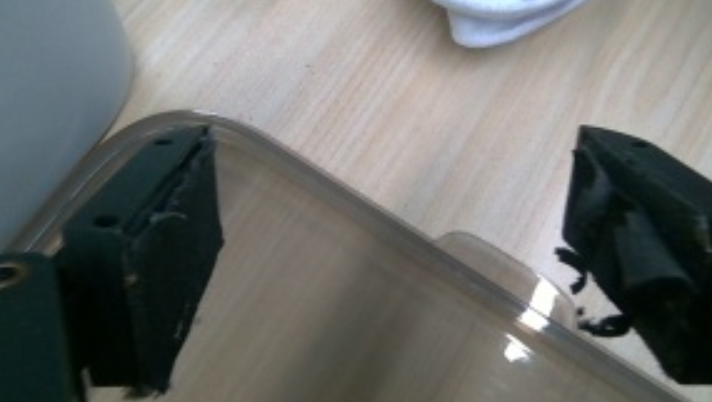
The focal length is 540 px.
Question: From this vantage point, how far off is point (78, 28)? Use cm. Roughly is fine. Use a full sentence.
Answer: From the lens, point (78, 28) is about 13 cm away.

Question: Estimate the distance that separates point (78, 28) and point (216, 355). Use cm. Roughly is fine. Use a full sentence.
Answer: The vector from point (78, 28) to point (216, 355) has a length of 9 cm.

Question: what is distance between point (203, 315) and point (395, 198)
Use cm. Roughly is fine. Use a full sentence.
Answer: Going straight from point (203, 315) to point (395, 198) covers 6 cm.

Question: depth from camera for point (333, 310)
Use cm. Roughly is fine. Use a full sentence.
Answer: From the viewpoint of this photo, point (333, 310) is 15 cm away.

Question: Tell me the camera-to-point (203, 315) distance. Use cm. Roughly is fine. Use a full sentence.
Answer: The estimated depth of point (203, 315) from the camera is 15 cm.

